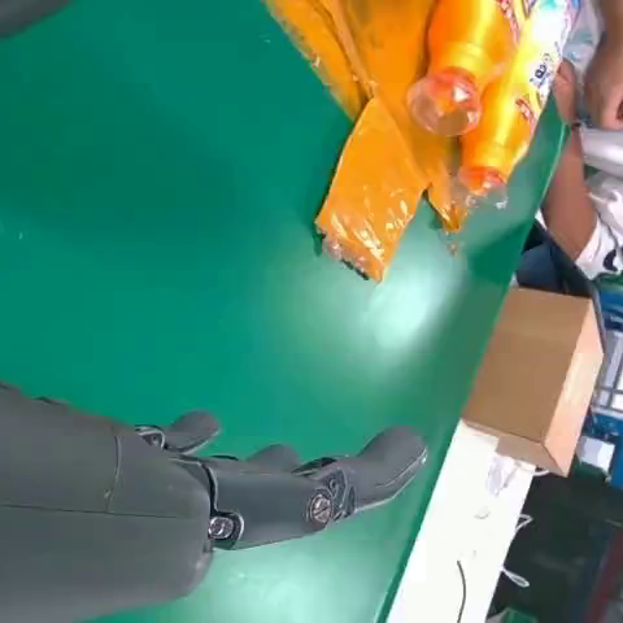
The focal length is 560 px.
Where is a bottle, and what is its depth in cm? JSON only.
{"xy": [434, 97], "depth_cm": 45.7}
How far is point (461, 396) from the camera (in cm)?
76.1
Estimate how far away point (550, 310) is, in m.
0.751
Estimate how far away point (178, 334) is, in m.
0.358
